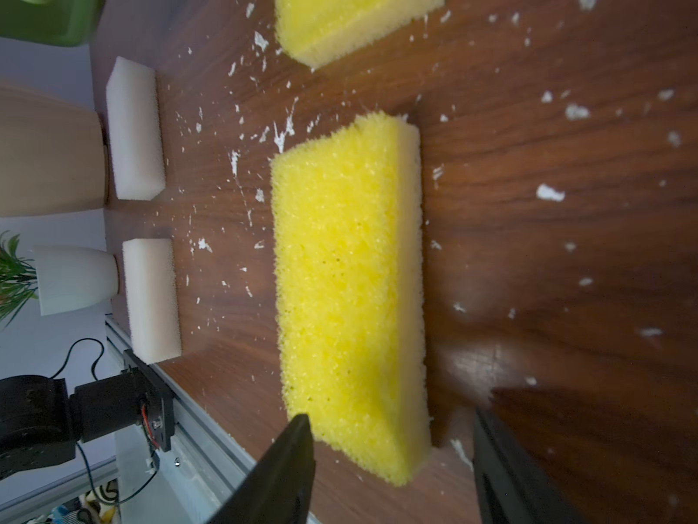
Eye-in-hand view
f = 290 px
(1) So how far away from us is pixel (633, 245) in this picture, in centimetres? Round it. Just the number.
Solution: 7
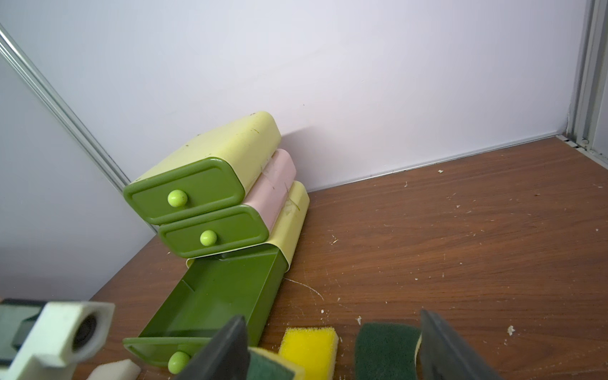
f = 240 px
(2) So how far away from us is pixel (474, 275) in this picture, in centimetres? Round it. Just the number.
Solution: 31
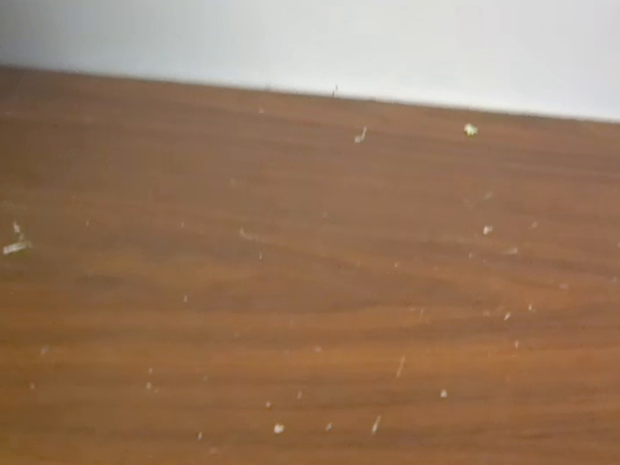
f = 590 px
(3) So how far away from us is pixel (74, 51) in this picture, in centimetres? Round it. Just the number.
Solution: 53
